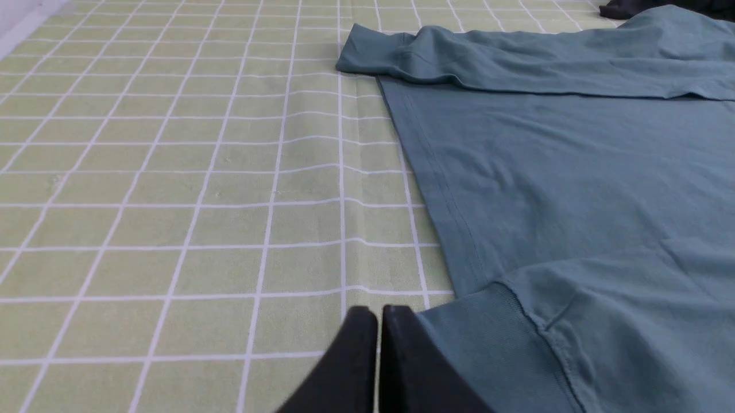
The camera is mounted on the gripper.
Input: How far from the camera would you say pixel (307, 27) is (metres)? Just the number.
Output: 0.587
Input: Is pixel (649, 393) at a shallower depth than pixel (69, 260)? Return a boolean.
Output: true
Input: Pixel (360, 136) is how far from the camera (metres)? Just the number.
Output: 0.414
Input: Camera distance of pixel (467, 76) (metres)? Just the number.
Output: 0.491
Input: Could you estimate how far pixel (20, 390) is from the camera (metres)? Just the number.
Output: 0.237
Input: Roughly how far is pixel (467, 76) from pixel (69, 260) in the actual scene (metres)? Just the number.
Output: 0.363
